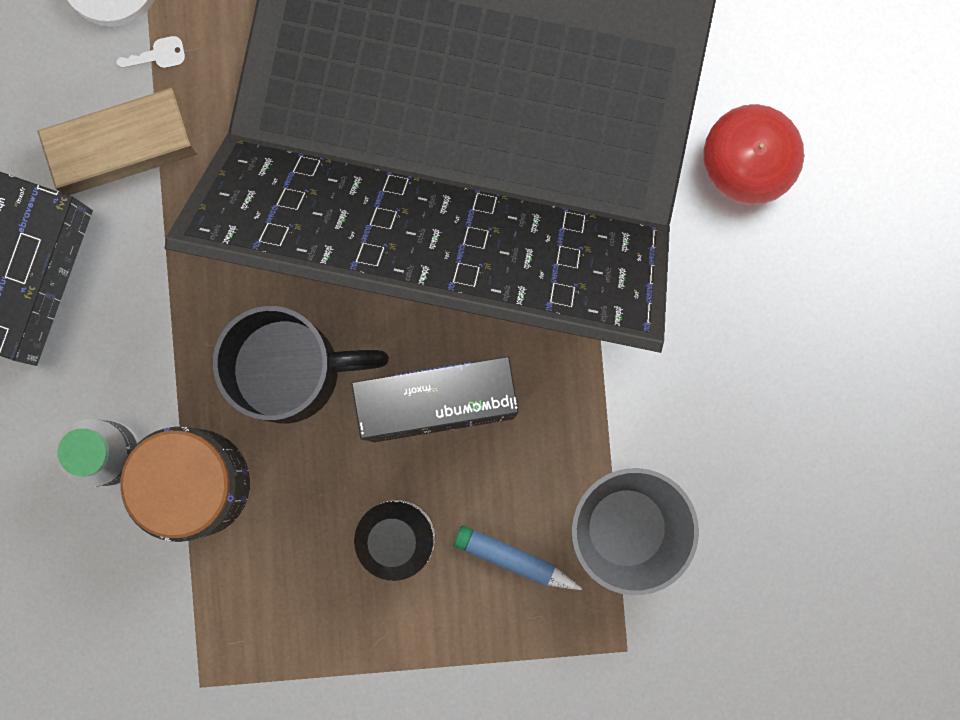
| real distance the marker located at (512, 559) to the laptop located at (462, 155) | 0.27 meters. |
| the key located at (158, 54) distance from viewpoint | 1.50 meters. |
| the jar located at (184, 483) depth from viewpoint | 1.37 meters. |
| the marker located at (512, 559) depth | 1.47 meters. |
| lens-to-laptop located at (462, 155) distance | 1.48 meters. |
